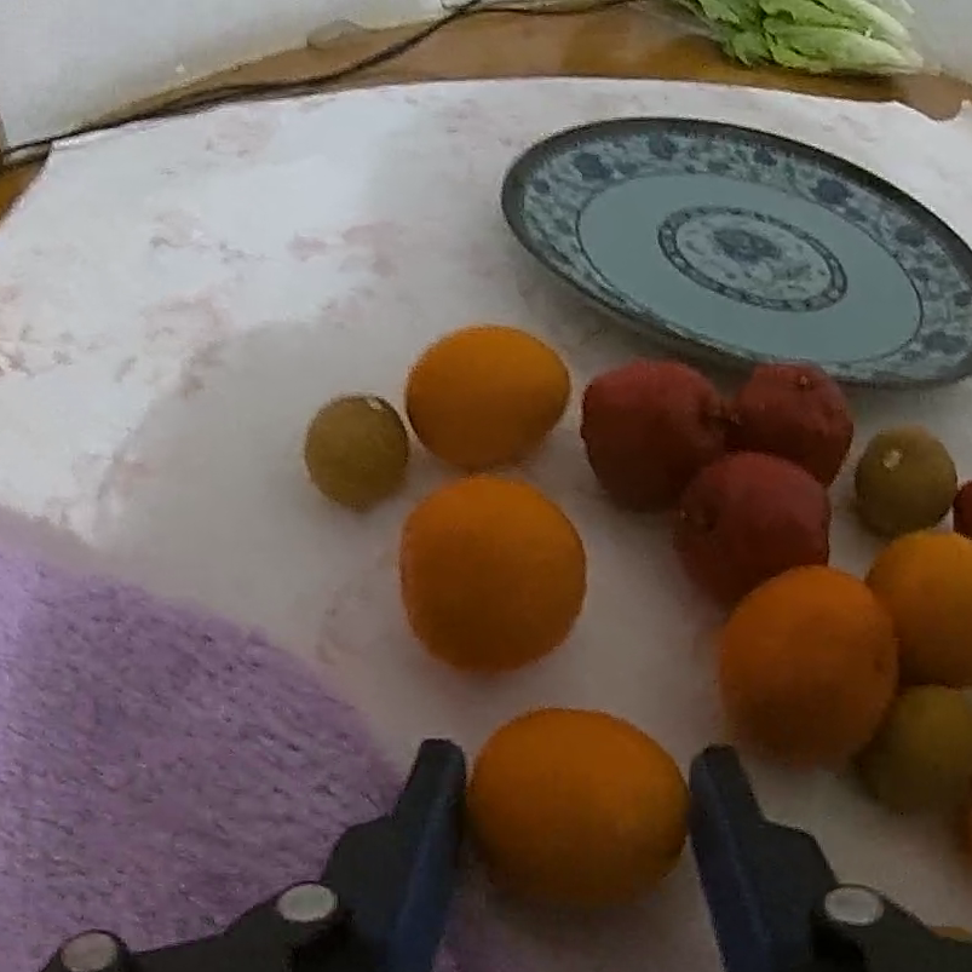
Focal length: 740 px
Operator: Check whether the width of the round orange is under 10 millimetres.
Robot: no
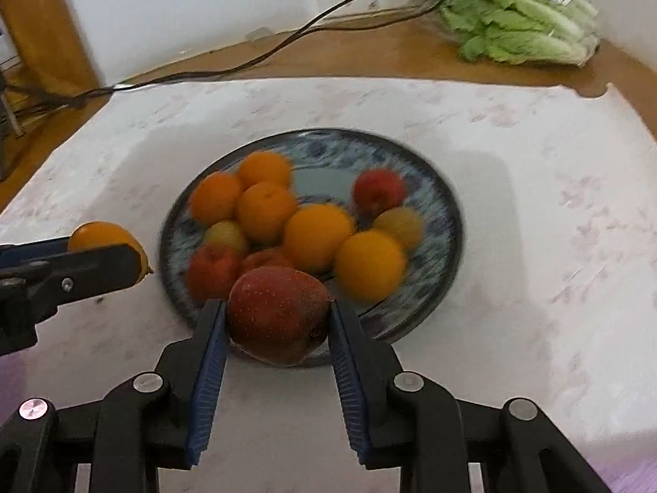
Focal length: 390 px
Operator: Check whether the width of the red apple is under 60 millimetres.
Robot: yes
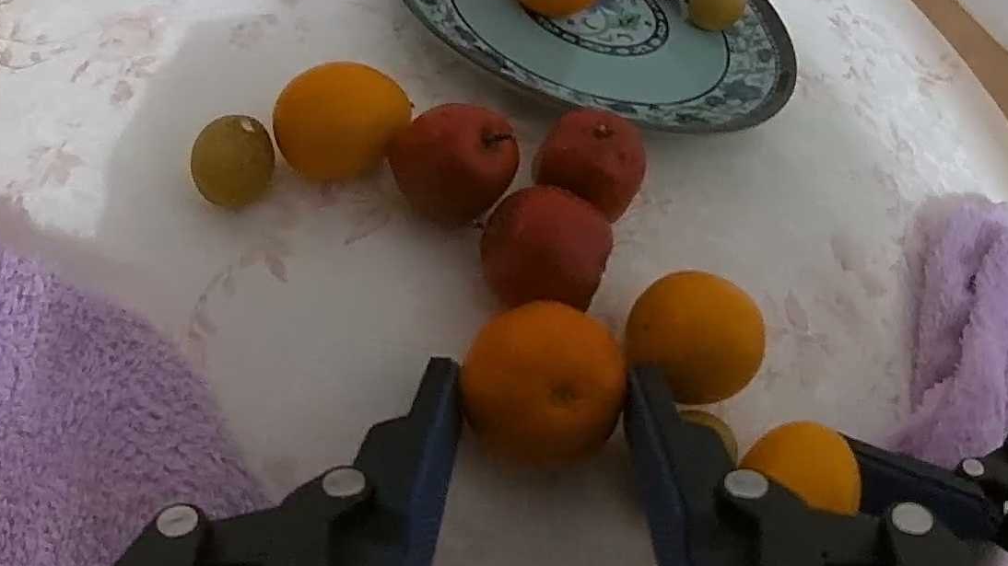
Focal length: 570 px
Operator: Check whether the width of the orange is under 50 millimetres.
Robot: yes
